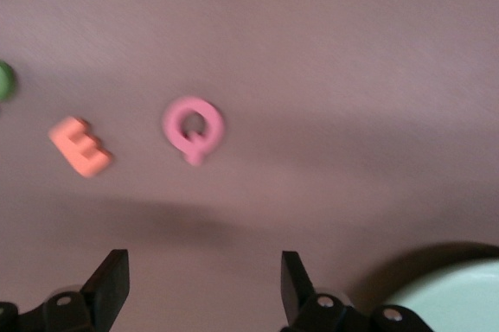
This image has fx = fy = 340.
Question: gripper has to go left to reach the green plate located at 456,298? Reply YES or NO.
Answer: NO

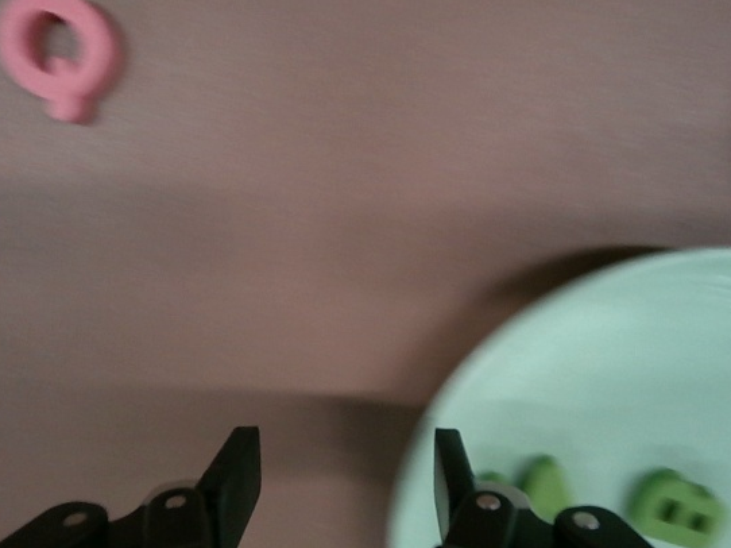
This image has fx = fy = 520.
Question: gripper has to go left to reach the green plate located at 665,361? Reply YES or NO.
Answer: NO

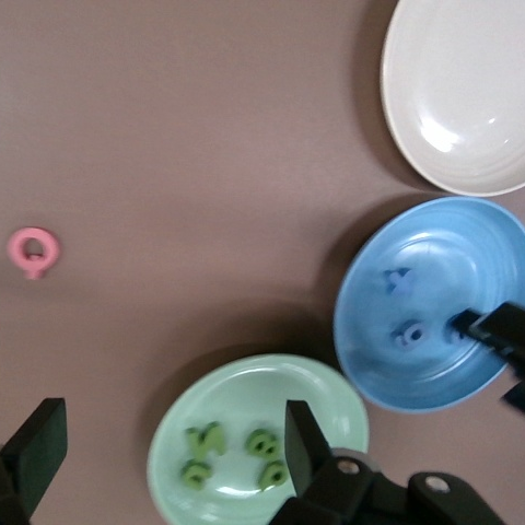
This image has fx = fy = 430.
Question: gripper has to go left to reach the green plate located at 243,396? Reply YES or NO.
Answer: NO

